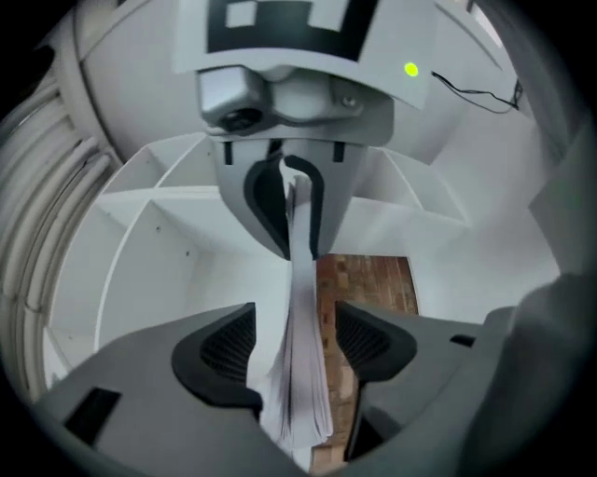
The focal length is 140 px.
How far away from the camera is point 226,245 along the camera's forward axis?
0.362 metres

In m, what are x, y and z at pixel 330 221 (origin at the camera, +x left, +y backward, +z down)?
(-0.026, -0.110, -0.012)

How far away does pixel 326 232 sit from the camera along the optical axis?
11.5 centimetres

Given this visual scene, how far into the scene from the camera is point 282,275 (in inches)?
15.80

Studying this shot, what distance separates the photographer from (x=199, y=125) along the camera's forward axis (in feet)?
1.875

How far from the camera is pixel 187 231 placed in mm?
298

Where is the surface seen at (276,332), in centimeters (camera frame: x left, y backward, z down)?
(5.5, -32.5, 25.0)

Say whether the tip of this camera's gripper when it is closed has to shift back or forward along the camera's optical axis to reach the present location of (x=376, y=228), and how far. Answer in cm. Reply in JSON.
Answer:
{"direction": "forward", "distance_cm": 19.5}

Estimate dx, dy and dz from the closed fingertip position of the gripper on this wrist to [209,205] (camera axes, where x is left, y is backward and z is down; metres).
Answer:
(0.165, -0.114, -0.109)

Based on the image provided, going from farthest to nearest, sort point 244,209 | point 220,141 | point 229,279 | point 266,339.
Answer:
point 229,279, point 266,339, point 244,209, point 220,141

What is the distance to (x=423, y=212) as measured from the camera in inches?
9.94

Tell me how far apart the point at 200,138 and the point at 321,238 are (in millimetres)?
529

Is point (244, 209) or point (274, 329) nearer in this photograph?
point (244, 209)

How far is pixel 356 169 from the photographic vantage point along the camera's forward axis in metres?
0.089

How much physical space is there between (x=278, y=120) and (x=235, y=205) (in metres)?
0.072

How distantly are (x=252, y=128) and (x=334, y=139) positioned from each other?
50 mm

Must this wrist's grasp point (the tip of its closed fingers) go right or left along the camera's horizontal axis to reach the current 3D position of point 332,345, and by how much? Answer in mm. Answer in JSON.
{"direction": "right", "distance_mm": 102}

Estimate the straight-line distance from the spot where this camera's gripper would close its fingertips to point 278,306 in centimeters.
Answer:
29.0

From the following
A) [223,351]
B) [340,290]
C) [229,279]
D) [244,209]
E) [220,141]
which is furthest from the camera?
[340,290]

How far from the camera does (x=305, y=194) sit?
145mm

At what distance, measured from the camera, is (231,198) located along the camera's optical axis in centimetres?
10.8

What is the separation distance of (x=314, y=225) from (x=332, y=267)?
0.429 metres

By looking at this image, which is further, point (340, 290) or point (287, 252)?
point (340, 290)

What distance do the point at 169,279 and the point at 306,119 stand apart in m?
0.407

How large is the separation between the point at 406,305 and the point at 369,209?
492 millimetres

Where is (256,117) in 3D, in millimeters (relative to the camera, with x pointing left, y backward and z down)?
(22, -60, -63)

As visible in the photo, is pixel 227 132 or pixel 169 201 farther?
pixel 169 201
